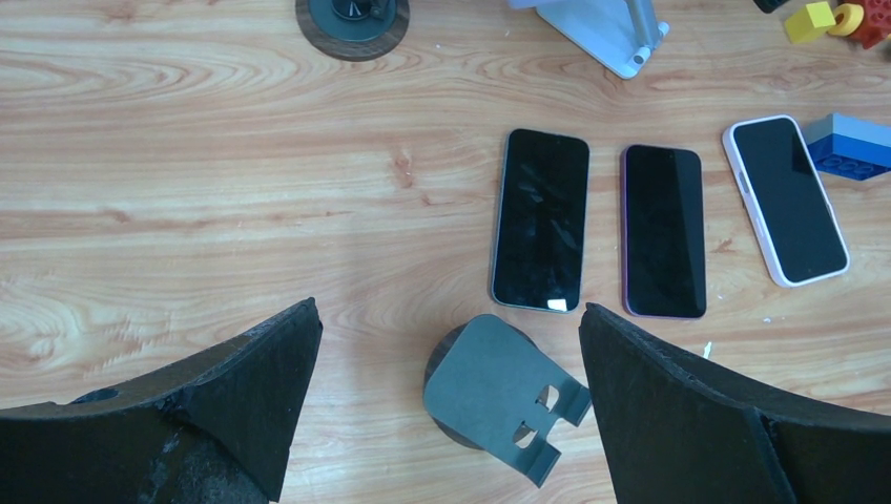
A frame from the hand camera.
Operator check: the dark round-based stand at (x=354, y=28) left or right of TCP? left
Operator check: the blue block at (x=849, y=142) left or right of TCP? right
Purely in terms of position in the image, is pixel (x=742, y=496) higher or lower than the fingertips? lower
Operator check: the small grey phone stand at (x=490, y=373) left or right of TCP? right
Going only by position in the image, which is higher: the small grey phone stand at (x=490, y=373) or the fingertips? the fingertips
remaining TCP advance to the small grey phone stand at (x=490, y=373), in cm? 3.4 centimeters
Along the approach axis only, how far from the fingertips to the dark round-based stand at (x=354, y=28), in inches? 11.7 inches
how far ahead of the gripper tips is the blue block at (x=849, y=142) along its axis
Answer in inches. 9.6 inches
